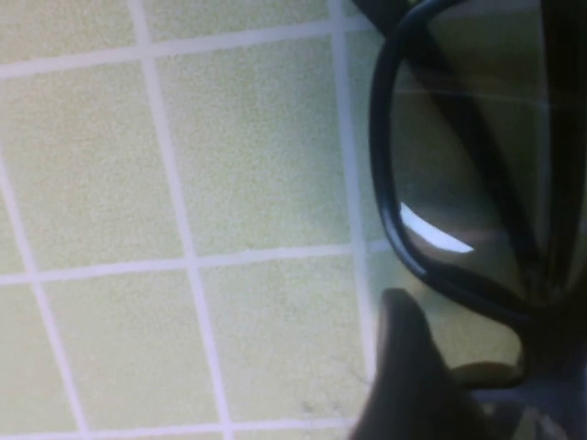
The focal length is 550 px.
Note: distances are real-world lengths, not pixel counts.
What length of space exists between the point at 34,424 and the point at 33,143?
0.263 ft

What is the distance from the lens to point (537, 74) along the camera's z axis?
0.116m

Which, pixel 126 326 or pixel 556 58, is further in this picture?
pixel 126 326

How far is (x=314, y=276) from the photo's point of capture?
5.33 inches

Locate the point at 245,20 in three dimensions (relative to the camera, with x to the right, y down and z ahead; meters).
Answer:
(-0.010, -0.044, 0.117)

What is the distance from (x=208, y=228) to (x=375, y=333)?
0.173ft

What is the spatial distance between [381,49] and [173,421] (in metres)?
0.109

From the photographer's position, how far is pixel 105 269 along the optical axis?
0.138m

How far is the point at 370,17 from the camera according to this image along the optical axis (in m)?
0.115

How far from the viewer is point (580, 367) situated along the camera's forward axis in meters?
0.124

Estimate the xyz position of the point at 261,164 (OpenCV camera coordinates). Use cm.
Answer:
(-0.7, -1.5, 12.7)

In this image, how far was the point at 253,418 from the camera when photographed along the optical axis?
150 mm

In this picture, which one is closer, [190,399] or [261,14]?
[261,14]

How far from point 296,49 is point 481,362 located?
0.287 ft

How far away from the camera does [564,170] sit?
12.0 centimetres

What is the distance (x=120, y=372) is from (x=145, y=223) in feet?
0.142

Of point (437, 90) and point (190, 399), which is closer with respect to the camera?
point (437, 90)

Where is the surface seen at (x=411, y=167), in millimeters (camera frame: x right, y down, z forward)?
(27, -14, 124)

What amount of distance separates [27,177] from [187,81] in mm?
45

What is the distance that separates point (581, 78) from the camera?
0.377 feet

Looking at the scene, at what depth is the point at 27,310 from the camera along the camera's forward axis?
5.65 inches
